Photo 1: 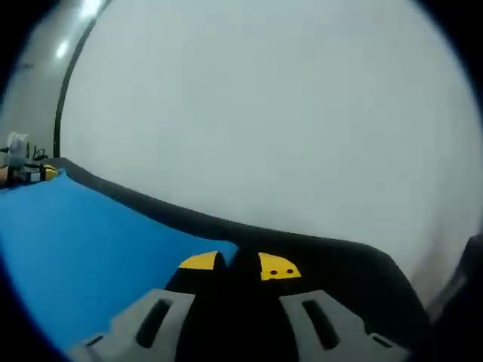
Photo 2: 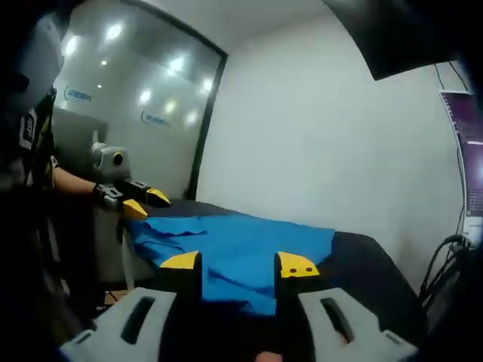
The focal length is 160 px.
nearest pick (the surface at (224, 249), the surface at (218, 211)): the surface at (224, 249)
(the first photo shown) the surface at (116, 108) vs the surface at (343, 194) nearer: the surface at (343, 194)
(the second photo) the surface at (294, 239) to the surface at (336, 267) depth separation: 18.1 cm
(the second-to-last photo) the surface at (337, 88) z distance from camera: 14.0 cm
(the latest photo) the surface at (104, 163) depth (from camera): 21.7 cm
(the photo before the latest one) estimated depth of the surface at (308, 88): 15.1 cm
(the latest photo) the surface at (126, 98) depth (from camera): 76.8 cm
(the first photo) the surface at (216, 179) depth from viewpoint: 20.4 cm
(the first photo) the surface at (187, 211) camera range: 21.4 cm
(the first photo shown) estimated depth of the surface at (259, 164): 18.6 cm
